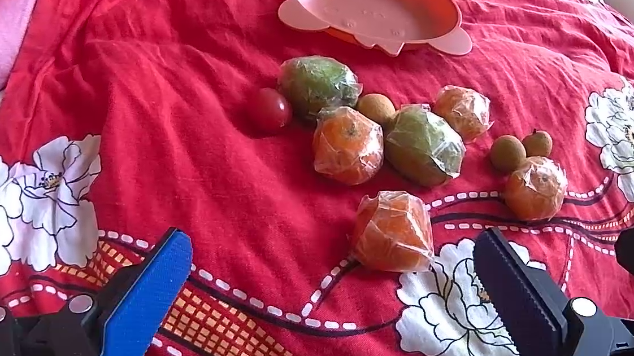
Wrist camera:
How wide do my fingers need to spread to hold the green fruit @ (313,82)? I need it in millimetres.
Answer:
45 mm, roughly.
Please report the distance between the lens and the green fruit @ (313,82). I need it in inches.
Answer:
8.1 in.
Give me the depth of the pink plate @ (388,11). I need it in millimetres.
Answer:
It's 319 mm away.
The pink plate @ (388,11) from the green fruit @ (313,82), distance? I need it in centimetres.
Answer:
The distance is about 15.9 cm.
